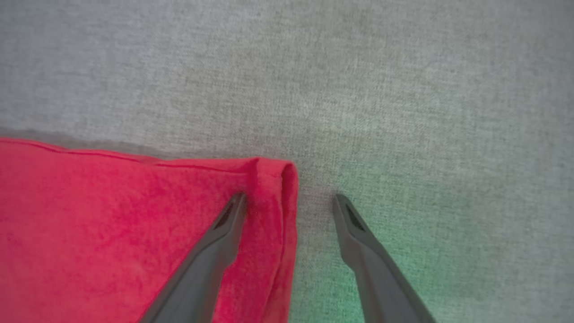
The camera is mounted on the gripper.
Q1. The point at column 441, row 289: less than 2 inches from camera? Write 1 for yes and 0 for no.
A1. 0

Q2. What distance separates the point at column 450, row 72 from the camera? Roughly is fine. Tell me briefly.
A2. The point at column 450, row 72 sits about 4 inches away.

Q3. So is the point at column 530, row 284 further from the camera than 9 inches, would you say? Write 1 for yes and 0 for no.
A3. 0

